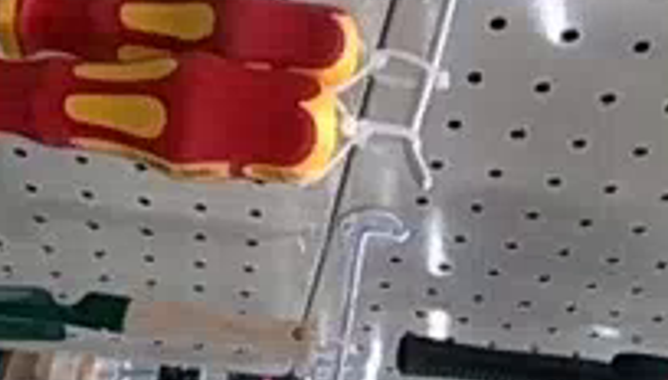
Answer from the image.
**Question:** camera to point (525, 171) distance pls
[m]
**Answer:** 0.338 m

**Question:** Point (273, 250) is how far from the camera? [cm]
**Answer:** 40.2 cm

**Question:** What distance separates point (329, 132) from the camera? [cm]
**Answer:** 17.4 cm

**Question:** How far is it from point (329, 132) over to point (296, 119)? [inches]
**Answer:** 0.4 in

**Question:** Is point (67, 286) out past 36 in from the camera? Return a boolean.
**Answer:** false

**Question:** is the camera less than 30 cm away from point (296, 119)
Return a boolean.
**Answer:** true

